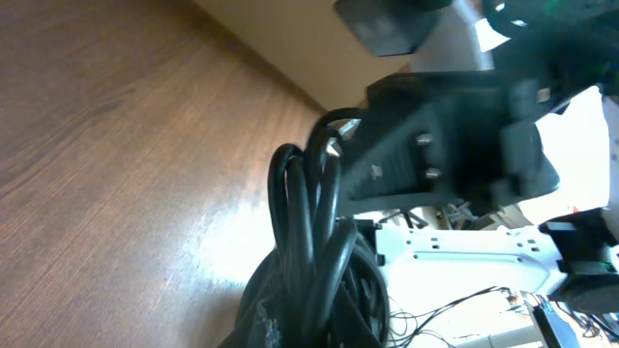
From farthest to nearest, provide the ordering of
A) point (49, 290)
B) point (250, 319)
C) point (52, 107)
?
1. point (52, 107)
2. point (49, 290)
3. point (250, 319)

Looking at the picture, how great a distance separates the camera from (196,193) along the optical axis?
458mm

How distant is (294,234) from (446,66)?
0.452ft

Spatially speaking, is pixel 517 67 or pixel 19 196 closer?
pixel 517 67

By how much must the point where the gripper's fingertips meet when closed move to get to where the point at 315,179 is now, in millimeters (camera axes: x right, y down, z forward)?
(3, -32, 0)

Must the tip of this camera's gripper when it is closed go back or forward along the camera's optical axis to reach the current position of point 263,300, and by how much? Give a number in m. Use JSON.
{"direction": "back", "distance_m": 0.023}

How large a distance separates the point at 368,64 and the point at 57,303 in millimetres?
736

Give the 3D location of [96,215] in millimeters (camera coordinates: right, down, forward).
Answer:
(-244, 46, 355)

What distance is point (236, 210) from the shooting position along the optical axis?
0.492m

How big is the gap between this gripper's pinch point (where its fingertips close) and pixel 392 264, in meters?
0.279

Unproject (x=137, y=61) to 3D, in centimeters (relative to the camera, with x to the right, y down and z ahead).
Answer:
(-28.9, -19.0, 52.2)

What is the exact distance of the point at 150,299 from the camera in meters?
0.345

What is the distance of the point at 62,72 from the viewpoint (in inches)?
16.57

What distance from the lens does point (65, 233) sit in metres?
0.326

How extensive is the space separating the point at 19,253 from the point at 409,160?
14.19 inches

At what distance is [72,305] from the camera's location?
29.8 centimetres

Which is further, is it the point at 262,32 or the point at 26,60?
the point at 262,32

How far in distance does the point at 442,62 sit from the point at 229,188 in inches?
15.79

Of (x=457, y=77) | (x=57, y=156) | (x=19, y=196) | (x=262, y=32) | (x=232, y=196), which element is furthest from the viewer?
(x=262, y=32)

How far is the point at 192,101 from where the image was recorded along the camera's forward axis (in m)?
0.558

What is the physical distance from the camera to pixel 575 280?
32.3 cm

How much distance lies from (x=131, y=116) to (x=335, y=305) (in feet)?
1.580

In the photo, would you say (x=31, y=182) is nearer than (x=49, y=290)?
No

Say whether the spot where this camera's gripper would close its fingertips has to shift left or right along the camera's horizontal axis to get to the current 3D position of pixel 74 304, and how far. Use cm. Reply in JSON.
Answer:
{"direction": "left", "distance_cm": 22.6}

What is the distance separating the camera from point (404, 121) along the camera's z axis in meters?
0.157

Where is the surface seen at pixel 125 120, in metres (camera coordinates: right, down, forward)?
(-0.264, -0.078, 0.445)

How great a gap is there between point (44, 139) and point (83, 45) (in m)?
0.189
